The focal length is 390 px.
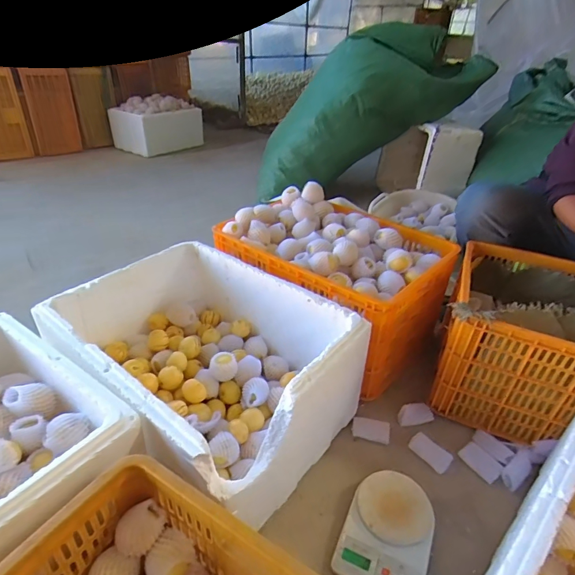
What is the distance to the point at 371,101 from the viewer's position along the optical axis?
65.99 inches

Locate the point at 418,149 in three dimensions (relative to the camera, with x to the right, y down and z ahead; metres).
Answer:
(0.637, -0.671, 1.921)

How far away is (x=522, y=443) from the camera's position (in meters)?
0.919

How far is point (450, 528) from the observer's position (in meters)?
0.762

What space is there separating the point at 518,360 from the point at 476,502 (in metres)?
0.305

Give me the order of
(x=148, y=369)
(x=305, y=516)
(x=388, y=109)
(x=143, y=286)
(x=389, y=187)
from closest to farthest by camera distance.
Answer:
(x=305, y=516) → (x=148, y=369) → (x=143, y=286) → (x=388, y=109) → (x=389, y=187)

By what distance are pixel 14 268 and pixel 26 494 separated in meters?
1.321

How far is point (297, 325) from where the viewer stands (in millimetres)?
950

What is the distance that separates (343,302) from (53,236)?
1476 millimetres

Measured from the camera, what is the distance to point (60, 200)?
6.864 ft

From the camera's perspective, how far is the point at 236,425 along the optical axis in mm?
831

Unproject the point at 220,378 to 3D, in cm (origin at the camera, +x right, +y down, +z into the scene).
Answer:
(-15.4, 21.0, 90.9)

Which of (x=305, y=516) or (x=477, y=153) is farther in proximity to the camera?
(x=477, y=153)

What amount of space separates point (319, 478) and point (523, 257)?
0.807m

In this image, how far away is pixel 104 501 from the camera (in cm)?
52.0

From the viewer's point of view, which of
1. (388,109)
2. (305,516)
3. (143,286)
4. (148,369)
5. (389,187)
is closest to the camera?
(305,516)

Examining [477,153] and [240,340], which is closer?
[240,340]

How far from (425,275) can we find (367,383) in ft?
1.014

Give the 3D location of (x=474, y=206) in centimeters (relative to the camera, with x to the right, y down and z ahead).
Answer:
(50.5, -21.9, 106.5)

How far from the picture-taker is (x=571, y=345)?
2.524 feet

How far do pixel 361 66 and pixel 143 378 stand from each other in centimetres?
148.8

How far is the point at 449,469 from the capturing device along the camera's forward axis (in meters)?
0.865

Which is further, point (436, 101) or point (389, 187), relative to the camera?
point (389, 187)
